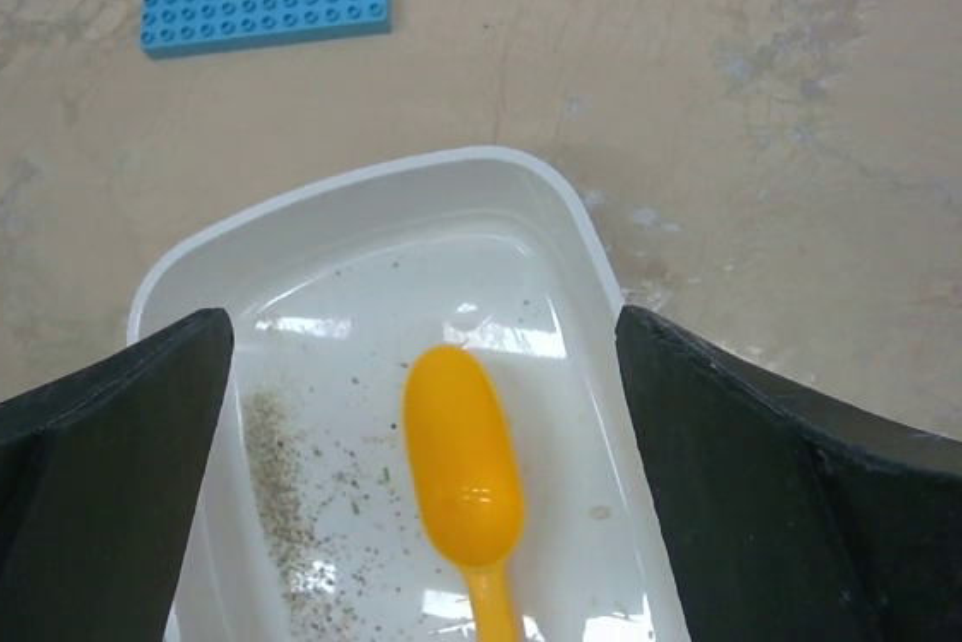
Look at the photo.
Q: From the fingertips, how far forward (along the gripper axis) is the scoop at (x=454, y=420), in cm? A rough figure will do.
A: ~8 cm
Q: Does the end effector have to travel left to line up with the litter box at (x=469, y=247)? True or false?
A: false
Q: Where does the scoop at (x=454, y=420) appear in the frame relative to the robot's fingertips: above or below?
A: below
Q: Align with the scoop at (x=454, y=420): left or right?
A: right
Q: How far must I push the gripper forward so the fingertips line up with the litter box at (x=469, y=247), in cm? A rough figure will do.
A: ~20 cm
